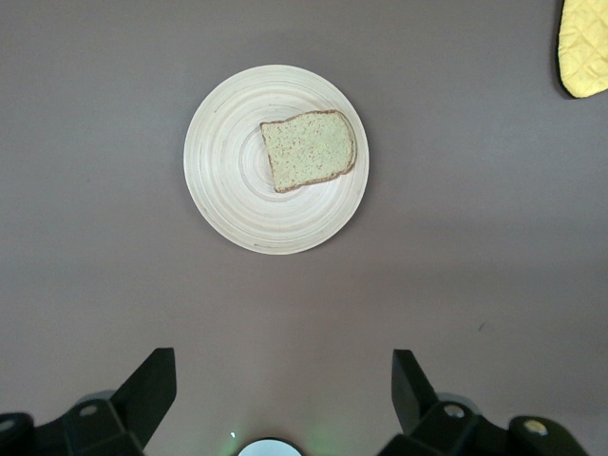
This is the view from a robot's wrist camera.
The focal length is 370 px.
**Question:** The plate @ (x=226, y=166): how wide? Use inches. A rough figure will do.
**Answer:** I'd put it at 12 in.

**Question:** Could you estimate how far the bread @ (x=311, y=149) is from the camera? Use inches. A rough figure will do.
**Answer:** Maybe 23 in.

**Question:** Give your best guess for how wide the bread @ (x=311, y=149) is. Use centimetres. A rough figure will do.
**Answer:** About 14 cm.

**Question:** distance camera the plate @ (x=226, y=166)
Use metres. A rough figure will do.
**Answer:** Close to 0.62 m.

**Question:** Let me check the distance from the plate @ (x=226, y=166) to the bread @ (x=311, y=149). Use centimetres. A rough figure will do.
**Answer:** Looks like 15 cm.

